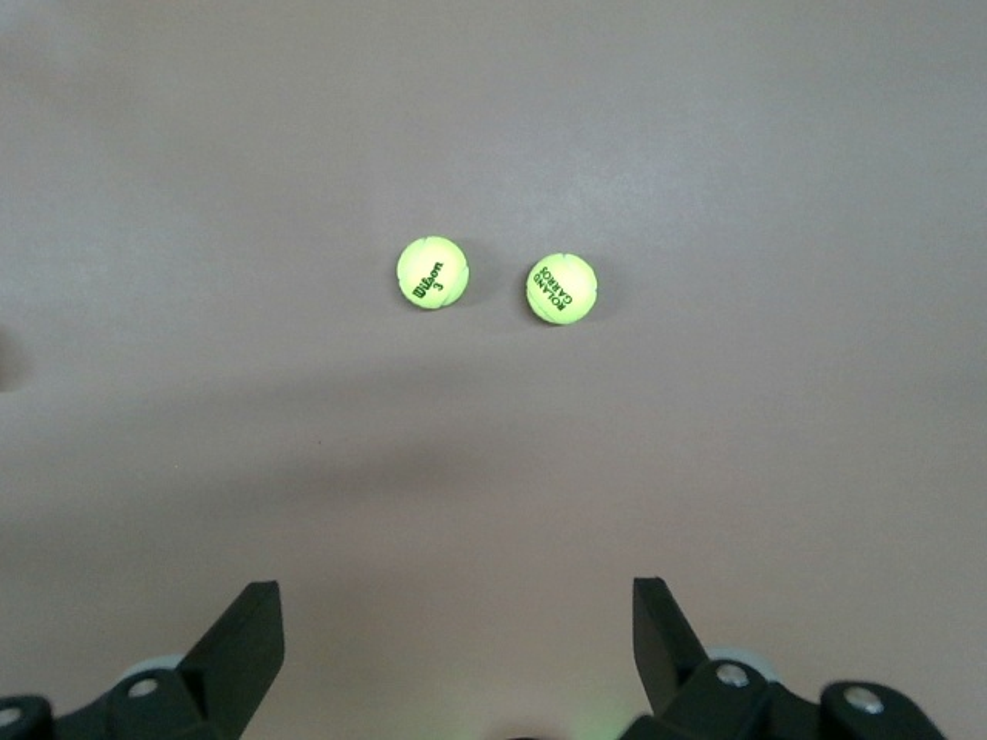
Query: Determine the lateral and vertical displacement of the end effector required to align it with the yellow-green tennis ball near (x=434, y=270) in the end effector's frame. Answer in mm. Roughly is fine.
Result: left 43 millimeters, up 108 millimeters
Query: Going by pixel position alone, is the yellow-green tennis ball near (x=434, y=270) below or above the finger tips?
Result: above
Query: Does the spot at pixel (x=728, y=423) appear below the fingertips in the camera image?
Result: no
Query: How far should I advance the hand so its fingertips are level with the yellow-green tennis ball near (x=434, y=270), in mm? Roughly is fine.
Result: 403 millimeters
